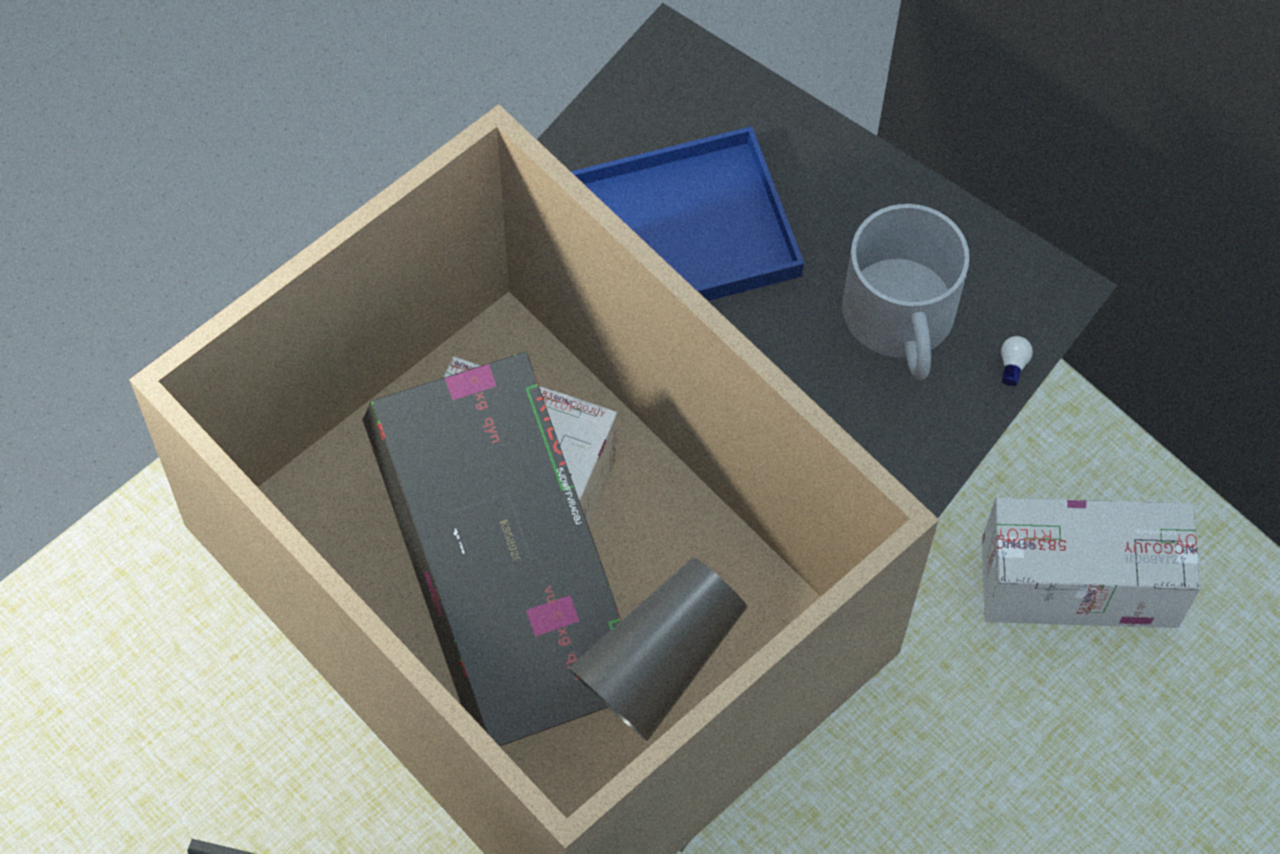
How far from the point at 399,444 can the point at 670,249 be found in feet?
1.057

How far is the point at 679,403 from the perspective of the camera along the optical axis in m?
1.666

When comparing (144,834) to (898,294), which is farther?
(898,294)

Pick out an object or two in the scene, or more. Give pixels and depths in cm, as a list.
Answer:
- box (496, 543): 158.4 cm
- bulb (1015, 359): 175.8 cm

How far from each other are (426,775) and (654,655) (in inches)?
7.20

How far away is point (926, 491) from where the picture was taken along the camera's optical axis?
1.732m

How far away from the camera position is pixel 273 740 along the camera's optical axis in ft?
5.399

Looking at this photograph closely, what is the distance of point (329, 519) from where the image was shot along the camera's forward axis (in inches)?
67.46

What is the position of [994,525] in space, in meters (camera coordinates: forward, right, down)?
(1.654, 0.237, 0.066)

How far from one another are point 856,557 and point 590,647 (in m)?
0.180

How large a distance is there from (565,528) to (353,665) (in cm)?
16.3

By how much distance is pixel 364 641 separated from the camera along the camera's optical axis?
1.463 m

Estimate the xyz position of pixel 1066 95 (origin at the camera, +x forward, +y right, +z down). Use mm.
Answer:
(2087, 360, -280)

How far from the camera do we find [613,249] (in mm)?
1579

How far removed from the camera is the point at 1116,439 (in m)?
1.752

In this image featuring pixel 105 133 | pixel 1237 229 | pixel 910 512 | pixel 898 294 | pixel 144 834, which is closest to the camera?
pixel 910 512

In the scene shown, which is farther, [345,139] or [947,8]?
[345,139]

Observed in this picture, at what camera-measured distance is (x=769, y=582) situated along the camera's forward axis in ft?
5.566
